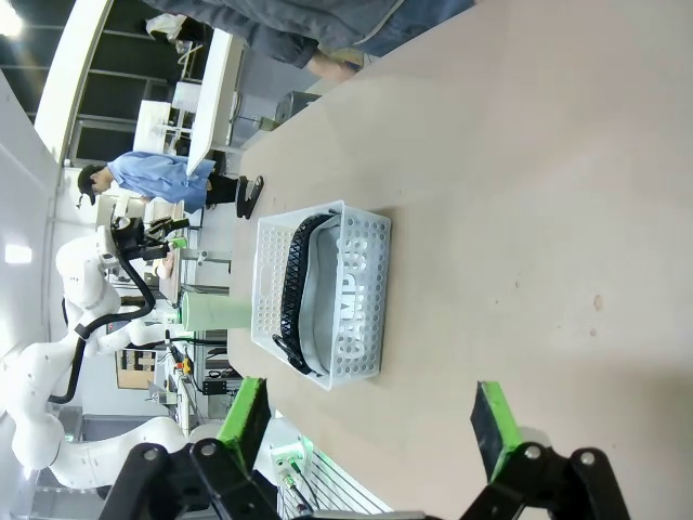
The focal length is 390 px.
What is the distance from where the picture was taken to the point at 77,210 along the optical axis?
4208mm

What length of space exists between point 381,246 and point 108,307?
2.406 feet

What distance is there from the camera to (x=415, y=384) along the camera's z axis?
1.353 feet

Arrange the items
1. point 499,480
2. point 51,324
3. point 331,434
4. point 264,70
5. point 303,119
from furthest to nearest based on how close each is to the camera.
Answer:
1. point 51,324
2. point 264,70
3. point 303,119
4. point 331,434
5. point 499,480

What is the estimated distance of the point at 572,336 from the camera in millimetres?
264

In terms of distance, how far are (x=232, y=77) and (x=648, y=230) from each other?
1.551 metres

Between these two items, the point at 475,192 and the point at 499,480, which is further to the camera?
the point at 475,192

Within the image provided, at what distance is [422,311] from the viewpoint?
413 millimetres

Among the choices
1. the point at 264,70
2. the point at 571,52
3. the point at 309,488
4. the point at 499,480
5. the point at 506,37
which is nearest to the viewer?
the point at 499,480

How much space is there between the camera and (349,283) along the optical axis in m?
0.440

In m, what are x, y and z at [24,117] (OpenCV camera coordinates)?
(-2.957, -1.372, 2.516)

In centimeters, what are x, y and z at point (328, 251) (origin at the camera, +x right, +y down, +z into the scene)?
(-2.2, -1.8, 45.9)

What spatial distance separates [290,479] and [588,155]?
3.065 ft

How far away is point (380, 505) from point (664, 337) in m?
0.635

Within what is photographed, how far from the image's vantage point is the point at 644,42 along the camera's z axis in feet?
0.661

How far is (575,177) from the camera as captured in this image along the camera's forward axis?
10.53 inches

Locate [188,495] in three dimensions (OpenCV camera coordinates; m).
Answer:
(-0.042, 0.061, 0.086)

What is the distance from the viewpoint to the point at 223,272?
315.2 cm

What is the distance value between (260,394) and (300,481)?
89.4cm

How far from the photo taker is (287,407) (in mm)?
696

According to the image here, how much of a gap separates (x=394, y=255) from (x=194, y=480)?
392mm

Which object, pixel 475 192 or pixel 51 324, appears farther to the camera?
pixel 51 324

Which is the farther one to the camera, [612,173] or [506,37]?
[506,37]
